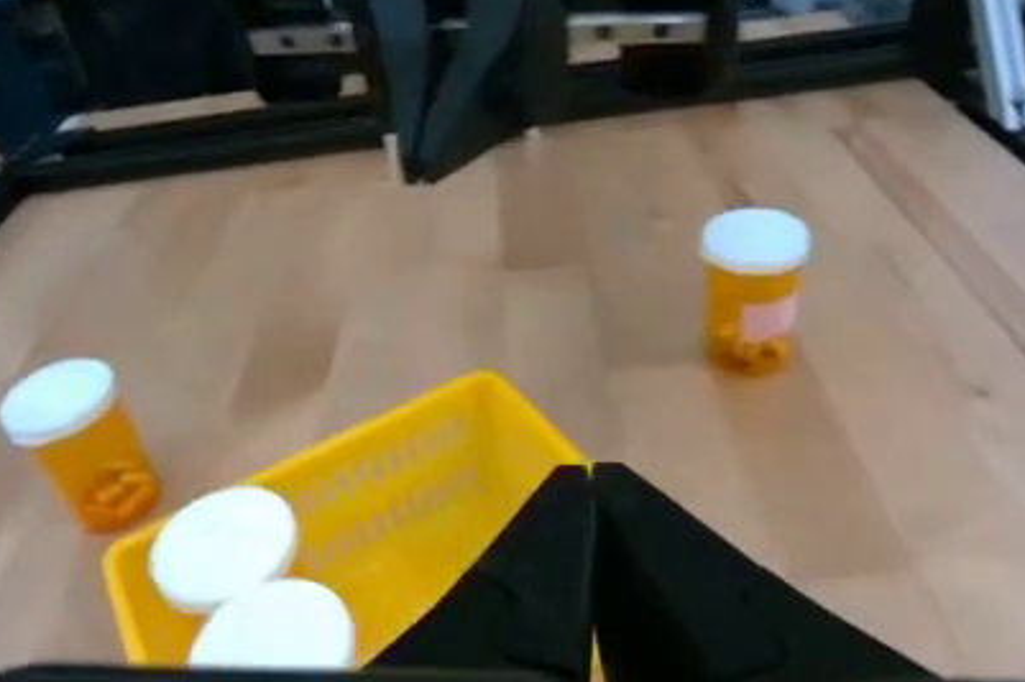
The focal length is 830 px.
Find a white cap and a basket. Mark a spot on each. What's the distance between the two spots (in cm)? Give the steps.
White cap: pixel (282, 629), depth: about 22.0 cm
Basket: pixel (407, 491), depth: about 31.9 cm
Offset in the image plane: about 3.2 cm
Depth offset = 31.9 - 22.0 = 9.9 cm
Straight-line distance = sqrt(offset in the image plane^2 + depth offset^2) = sqrt(3.2^2 + 9.9^2) = 10.4 cm
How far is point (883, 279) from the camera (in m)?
0.43
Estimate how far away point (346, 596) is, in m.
0.31
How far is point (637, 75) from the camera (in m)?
0.30
